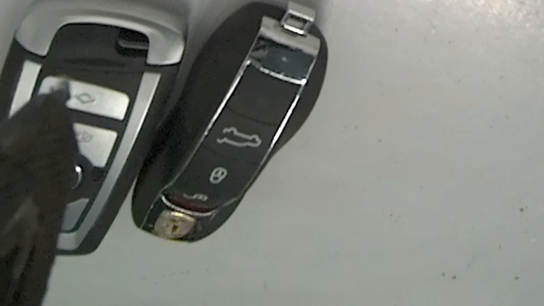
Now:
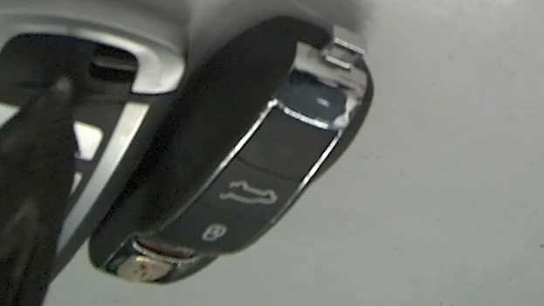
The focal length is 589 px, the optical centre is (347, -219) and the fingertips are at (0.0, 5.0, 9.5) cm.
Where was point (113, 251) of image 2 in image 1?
[149, 208]
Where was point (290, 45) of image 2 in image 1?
[257, 19]
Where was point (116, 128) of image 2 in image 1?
[138, 93]
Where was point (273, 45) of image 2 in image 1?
[246, 21]
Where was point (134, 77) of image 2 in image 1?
[148, 53]
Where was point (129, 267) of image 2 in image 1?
[162, 223]
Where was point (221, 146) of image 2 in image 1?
[215, 101]
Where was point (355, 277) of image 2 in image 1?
[362, 247]
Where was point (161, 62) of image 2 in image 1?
[167, 40]
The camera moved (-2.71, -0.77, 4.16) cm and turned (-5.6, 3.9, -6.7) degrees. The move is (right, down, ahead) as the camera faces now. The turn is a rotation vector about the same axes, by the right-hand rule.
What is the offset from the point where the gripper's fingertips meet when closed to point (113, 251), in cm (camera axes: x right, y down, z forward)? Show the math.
Same point in image 1: (149, 208)
Lens distortion: small
With the camera's turn undone = (149, 208) rotated by (5.6, -3.9, 6.7) degrees = (73, 109)
Parallax in y = 109 - 251 = -142 px
Pixels from centre = 109 - (-219) = 328 px
Depth = (focal length * move down - pixels from centre * move ahead) / parallax = (589 * (-0.77) - 328 * 4.16) / (-142) = (-453.53 - 1364.48) / (-142) = -1818.01 / (-142) = 12.8 cm
Right of the camera: about -5.1 cm
Down from the camera: about 9.6 cm
Offset = (right, down, depth) - fingertips = (-5.1, 9.6, 12.8) - (0.0, 5.0, 9.5) = (-5.1, 4.6, 3.3) cm
Is that point where the fingertips would close? no
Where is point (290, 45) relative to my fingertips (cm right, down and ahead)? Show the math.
Same point in image 1: (257, 19)
Lens distortion: small
With the camera's turn undone = (257, 19) rotated by (5.6, -3.9, 6.7) degrees = (196, -57)
Parallax in y = -57 - 45 = -102 px
Pixels from centre = -57 - (-219) = 162 px
Depth = (focal length * move down - pixels from centre * move ahead) / parallax = (589 * (-0.77) - 162 * 4.16) / (-102) = (-453.53 - 673.92) / (-102) = -1127.45 / (-102) = 11.1 cm
Right of the camera: about -1.1 cm
Down from the camera: about 4.7 cm
Offset = (right, down, depth) - fingertips = (-1.1, 4.7, 11.1) - (0.0, 5.0, 9.5) = (-1.1, -0.3, 1.6) cm
Is that point where the fingertips would close? no
